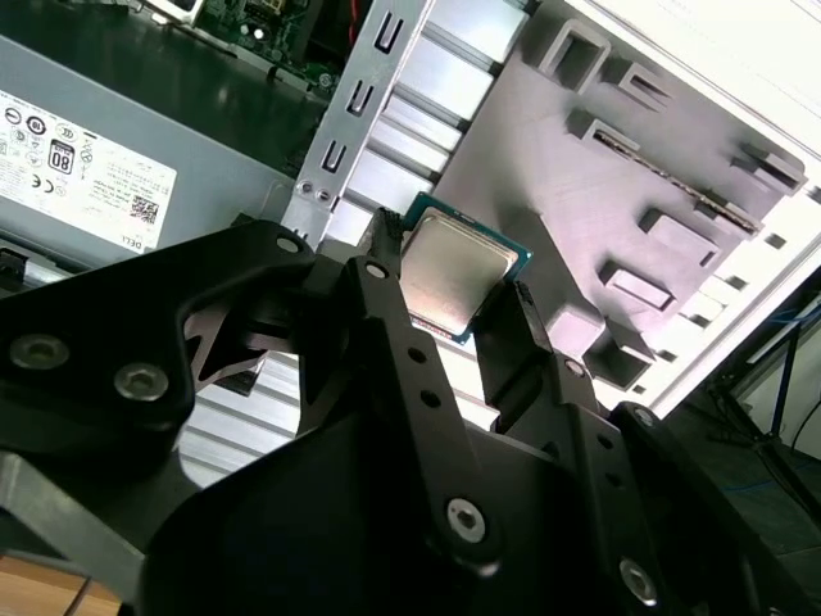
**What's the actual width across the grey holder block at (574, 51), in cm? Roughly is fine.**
3 cm

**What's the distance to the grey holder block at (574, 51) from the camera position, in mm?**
I'd say 295 mm.

